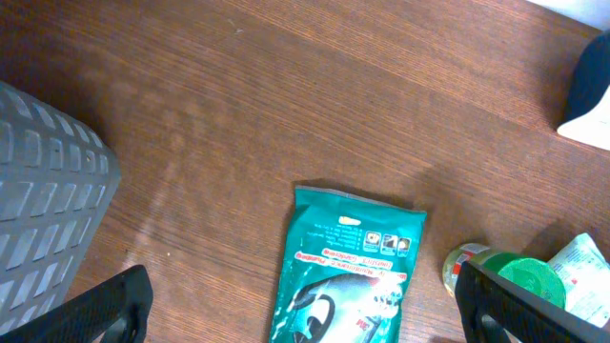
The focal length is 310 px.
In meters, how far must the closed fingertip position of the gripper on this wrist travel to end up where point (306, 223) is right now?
0.224

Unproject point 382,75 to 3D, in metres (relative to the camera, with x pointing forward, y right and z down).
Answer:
(0.354, 0.088, -0.110)

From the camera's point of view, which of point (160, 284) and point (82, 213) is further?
point (160, 284)

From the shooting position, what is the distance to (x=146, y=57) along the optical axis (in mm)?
343

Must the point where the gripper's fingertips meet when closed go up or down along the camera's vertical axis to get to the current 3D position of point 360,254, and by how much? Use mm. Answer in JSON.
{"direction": "down", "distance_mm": 50}

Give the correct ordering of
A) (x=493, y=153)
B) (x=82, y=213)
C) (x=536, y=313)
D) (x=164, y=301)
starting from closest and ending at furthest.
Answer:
(x=536, y=313) < (x=82, y=213) < (x=164, y=301) < (x=493, y=153)

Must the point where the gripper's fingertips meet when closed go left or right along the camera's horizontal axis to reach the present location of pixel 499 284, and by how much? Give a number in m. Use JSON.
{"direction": "right", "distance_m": 0.050}

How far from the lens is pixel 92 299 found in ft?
0.232

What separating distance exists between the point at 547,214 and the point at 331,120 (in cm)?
26.9

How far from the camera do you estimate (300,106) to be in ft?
1.137

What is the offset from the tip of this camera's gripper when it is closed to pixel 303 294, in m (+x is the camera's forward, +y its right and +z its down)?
(0.219, -0.002, 0.091)

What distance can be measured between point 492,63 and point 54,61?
1.632ft

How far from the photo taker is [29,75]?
334 mm

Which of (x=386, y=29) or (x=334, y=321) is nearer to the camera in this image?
(x=334, y=321)

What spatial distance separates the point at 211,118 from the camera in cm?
34.0

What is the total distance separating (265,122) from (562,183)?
0.348 metres

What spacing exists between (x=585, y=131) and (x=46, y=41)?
601 millimetres

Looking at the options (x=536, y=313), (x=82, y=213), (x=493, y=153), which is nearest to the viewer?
(x=536, y=313)

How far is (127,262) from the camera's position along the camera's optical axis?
32.2 centimetres

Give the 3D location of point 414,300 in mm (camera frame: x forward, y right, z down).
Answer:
(334, 117, 139)

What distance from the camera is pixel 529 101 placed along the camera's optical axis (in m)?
0.360

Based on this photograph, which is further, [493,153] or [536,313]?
[493,153]

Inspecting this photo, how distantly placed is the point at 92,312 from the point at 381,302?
287 millimetres

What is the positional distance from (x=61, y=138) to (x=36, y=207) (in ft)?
0.160

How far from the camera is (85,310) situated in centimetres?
6.8

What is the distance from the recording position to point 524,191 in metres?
0.350

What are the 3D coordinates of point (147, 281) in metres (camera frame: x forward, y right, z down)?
(0.095, -0.049, 0.034)
